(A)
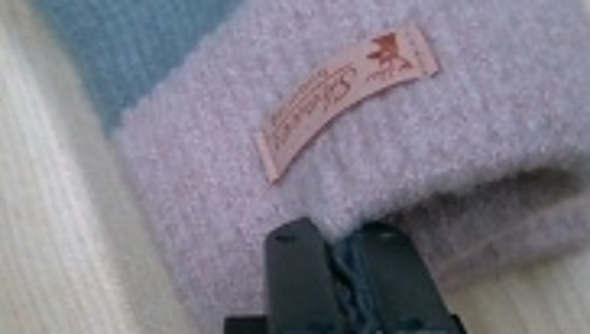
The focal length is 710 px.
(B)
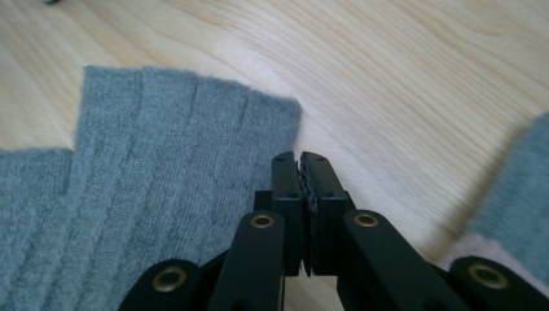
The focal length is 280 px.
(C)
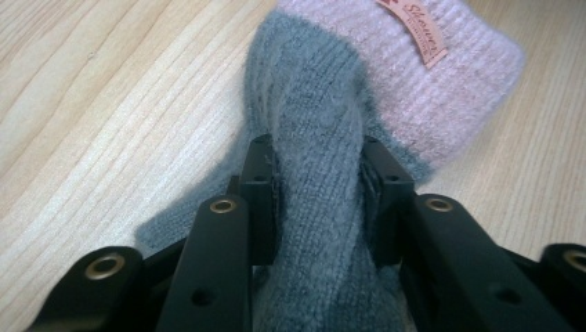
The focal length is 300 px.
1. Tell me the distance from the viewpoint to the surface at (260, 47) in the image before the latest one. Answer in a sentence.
From where the picture was taken, the surface at (260, 47) in the image before the latest one is about 133mm away.
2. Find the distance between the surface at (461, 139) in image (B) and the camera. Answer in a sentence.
Relative to the camera, the surface at (461, 139) in image (B) sits at a depth of 121mm.
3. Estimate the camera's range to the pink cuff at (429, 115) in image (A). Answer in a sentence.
The camera sees the pink cuff at (429, 115) in image (A) at a depth of 98mm.
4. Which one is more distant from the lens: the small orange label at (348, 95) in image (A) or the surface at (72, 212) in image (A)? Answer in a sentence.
Of the two, the small orange label at (348, 95) in image (A) and the surface at (72, 212) in image (A), the farther is the surface at (72, 212) in image (A).
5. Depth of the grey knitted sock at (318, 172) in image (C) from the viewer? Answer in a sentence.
The camera sees the grey knitted sock at (318, 172) in image (C) at a depth of 83mm.
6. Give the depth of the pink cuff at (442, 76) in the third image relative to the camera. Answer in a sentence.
Seen from the camera, the pink cuff at (442, 76) in the third image lies at a depth of 98mm.
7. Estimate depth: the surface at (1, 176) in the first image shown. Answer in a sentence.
The surface at (1, 176) in the first image shown sits 165mm from the camera.
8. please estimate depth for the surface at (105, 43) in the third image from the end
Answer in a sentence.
From where the picture was taken, the surface at (105, 43) in the third image from the end is about 159mm away.
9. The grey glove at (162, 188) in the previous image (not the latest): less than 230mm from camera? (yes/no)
yes
